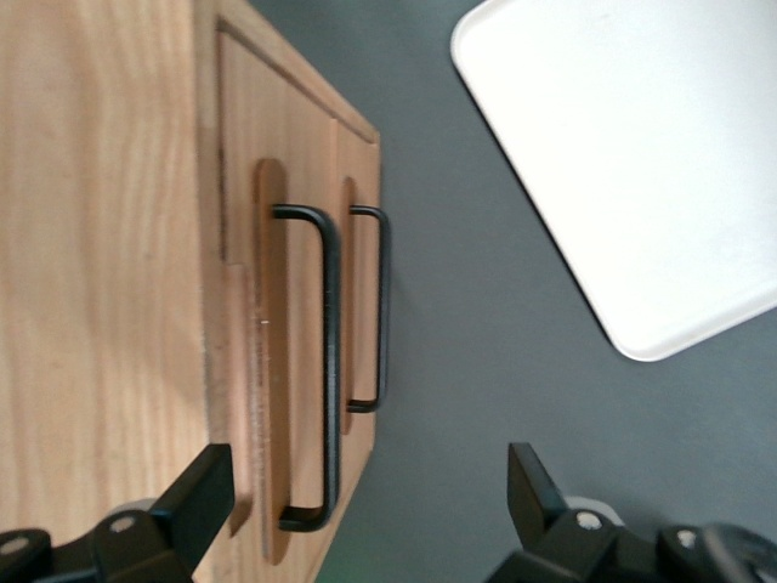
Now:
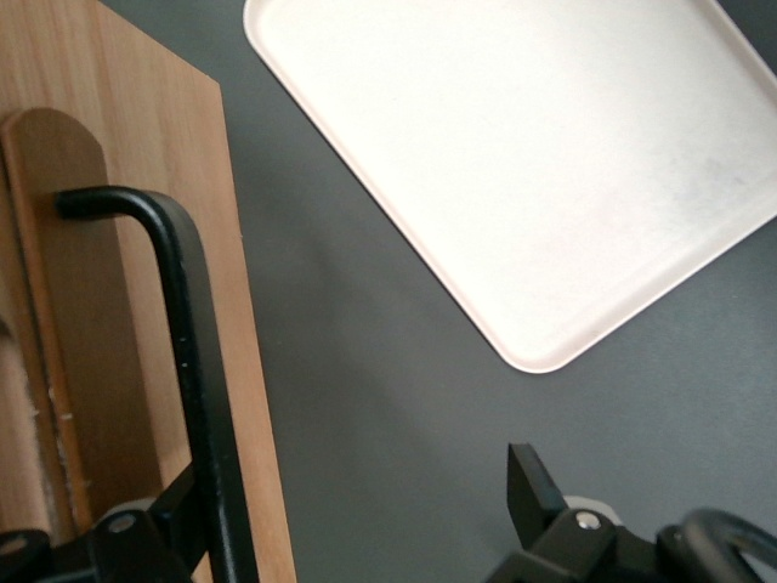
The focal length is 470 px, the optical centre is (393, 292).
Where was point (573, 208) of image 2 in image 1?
[693, 235]
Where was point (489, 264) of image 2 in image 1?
[616, 269]
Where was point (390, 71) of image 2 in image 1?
[564, 102]
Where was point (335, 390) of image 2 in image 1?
[468, 351]
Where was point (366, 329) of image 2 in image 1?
[503, 306]
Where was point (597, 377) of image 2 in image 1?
[686, 371]
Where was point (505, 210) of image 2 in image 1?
[637, 228]
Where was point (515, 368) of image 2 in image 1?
[620, 353]
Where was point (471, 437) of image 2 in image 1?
[573, 405]
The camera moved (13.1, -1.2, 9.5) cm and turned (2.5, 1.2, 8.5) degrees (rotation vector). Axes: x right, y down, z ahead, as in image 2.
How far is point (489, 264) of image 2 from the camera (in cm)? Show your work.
Match in image 1: (616, 269)
Lens distortion: small
Without the rotation = (616, 269) rotated by (-2.5, -1.2, -8.5) degrees = (599, 258)
Parallax in x = 599 - 489 = 110 px
Pixels from centre = 599 - 393 = 206 px
Depth = (focal length · move right - pixels from centre · move ahead) / parallax = (470 · 13.1 - 206 · 9.5) / 110 = (6157 - 1957) / 110 = 4200 / 110 = 38.2 cm
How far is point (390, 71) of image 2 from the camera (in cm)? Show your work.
Match in image 1: (564, 102)
Lens distortion: small
Without the rotation = (564, 102) rotated by (-2.5, -1.2, -8.5) degrees = (522, 105)
Parallax in x = 522 - 390 = 132 px
Pixels from centre = 522 - 393 = 129 px
Depth = (focal length · move right - pixels from centre · move ahead) / parallax = (470 · 13.1 - 129 · 9.5) / 132 = (6157 - 1225.5) / 132 = 4931.5 / 132 = 37.4 cm
